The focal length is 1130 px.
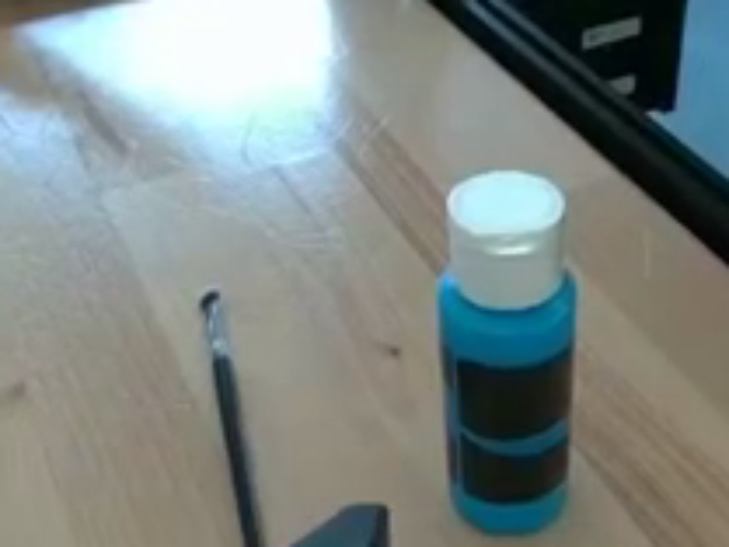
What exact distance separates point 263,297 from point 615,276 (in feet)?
0.405

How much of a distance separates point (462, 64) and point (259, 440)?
244 mm

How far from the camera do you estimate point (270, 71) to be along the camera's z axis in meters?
0.530

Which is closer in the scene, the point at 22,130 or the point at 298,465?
the point at 298,465

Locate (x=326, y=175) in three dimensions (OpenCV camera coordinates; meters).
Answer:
(-0.014, -0.038, 0.457)

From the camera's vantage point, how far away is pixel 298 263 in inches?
16.21

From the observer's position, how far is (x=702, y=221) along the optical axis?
41.4cm

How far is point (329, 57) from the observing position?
0.536 metres

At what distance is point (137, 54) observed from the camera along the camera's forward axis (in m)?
0.551

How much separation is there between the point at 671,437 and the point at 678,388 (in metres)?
0.022

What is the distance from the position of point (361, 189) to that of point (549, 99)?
10.9cm

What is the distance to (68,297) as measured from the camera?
0.407 metres

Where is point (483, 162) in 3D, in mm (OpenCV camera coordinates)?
(49, -44, 457)

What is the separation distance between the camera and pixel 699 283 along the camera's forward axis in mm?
386

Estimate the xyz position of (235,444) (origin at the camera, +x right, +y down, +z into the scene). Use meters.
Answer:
(-0.038, 0.051, 0.338)

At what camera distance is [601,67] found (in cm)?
76.7

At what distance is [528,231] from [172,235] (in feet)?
0.694

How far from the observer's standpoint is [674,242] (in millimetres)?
406

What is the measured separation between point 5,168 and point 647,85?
0.469 m
